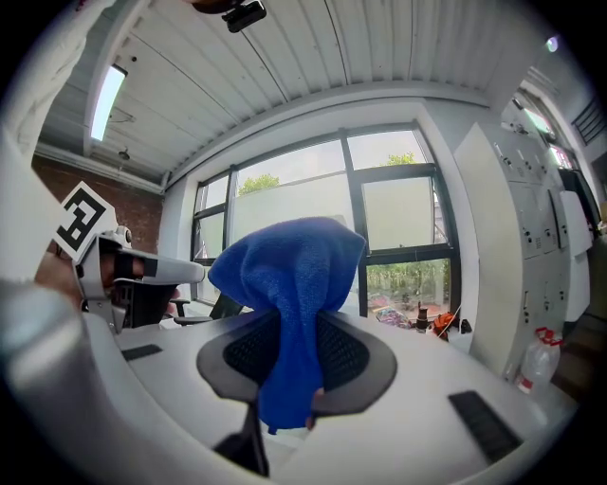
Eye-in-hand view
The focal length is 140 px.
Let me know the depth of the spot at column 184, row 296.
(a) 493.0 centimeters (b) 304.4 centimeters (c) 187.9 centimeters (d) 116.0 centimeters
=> c
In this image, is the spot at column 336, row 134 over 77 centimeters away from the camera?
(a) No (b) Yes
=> b
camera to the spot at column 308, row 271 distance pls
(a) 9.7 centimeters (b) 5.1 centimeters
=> a
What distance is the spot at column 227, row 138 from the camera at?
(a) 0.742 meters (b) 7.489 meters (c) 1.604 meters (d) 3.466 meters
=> c
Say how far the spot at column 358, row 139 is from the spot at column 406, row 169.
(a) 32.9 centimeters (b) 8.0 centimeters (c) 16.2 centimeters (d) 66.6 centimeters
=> d
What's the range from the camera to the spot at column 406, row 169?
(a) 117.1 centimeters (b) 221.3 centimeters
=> a
